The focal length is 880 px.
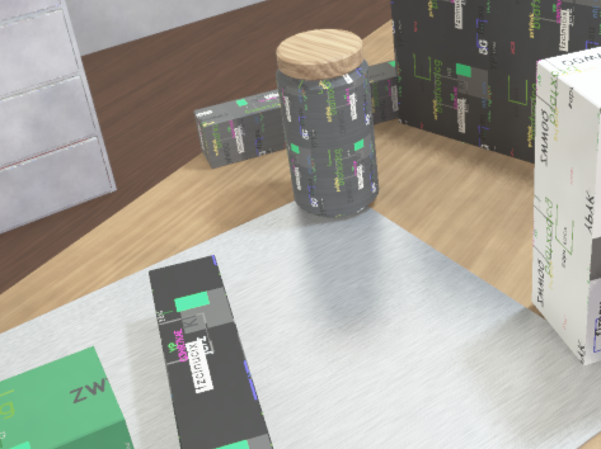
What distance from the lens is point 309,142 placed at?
2.122 feet

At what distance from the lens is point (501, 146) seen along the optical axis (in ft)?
2.41

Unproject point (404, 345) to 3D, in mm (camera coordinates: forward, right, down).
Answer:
(553, 66, 76)

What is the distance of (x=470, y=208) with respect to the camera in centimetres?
67.6

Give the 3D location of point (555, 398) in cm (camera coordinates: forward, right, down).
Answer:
(50.0, 14.6, 10.0)

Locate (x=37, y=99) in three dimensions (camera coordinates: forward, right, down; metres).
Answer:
(2.015, -0.592, -0.283)

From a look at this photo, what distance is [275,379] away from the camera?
1.782 feet

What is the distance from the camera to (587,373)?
0.51 meters

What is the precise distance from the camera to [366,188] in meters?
0.68

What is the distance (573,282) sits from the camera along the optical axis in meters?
0.50

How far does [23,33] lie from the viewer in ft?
6.35

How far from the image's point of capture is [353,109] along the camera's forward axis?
63.6 centimetres
